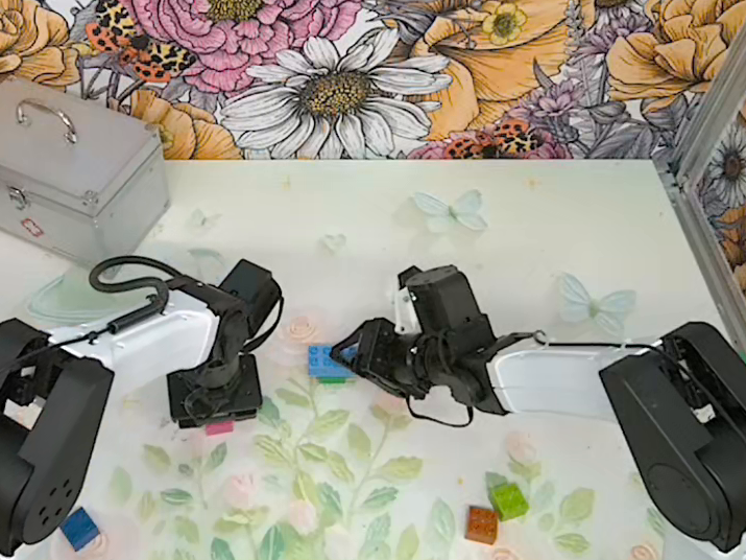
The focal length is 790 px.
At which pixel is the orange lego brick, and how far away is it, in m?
(481, 526), 0.869 m
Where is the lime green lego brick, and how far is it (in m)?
(509, 499), 0.890 m
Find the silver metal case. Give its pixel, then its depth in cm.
(53, 169), 102.8 cm
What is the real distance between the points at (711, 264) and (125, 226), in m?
0.847
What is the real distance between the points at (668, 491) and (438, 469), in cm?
41.0
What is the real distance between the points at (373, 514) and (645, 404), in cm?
43.7
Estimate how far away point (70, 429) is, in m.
0.517
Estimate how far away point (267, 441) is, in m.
0.949
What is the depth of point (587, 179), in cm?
125.1
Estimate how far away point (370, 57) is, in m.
1.124
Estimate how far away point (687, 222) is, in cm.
121.4
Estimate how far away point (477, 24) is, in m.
1.082
